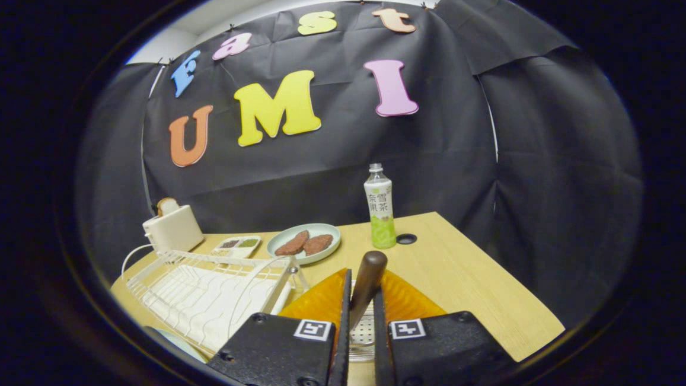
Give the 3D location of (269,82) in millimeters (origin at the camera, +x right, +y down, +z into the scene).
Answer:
(-317, -513, 611)

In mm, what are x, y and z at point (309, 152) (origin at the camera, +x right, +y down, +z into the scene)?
(-123, -169, 674)

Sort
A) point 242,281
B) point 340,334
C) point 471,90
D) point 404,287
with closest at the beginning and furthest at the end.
point 340,334, point 404,287, point 242,281, point 471,90

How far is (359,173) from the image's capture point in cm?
68.5

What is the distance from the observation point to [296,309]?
0.281 feet

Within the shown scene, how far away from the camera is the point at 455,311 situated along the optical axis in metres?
0.19

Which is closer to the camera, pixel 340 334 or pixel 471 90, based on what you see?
pixel 340 334

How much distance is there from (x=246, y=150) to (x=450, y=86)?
88.2 centimetres

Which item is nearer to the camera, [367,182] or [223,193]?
[367,182]

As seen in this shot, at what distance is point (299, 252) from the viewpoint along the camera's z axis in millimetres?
456

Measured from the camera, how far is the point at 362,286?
0.342ft

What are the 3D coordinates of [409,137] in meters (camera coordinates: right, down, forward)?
(0.243, -0.238, 0.647)

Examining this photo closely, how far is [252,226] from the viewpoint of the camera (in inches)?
29.06

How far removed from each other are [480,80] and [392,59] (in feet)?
1.33

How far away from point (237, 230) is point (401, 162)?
0.76 metres

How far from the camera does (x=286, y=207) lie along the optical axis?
71.8 cm

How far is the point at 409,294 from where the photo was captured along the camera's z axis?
0.10 meters

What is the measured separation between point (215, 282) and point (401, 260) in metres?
0.42

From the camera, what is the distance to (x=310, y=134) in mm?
662

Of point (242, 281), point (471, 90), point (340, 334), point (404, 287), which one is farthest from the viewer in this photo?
point (471, 90)

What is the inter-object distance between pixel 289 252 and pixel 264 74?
0.78 meters

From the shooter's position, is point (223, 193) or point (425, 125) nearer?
point (425, 125)

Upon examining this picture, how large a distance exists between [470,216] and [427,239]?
438 millimetres
